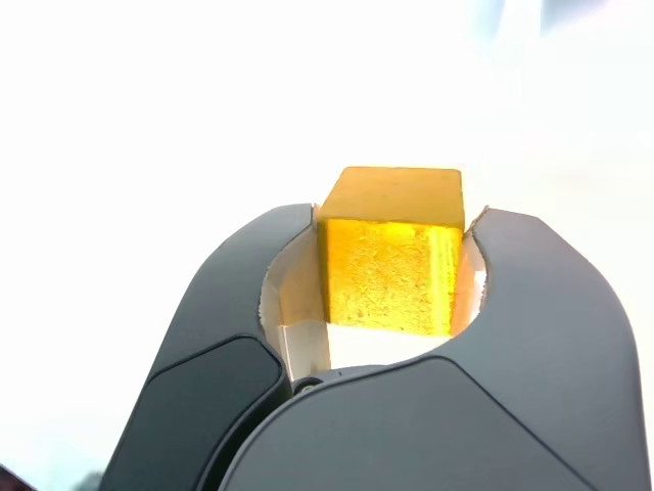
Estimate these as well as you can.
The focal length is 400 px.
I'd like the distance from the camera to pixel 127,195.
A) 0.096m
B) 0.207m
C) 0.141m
B
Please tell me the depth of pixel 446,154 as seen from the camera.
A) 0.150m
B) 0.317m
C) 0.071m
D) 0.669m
A
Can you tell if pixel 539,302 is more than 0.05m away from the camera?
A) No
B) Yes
B
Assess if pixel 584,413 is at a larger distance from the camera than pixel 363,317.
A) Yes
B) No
B
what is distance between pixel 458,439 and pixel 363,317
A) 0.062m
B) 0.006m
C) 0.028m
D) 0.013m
A
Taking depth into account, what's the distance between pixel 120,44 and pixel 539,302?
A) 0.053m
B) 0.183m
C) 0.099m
B
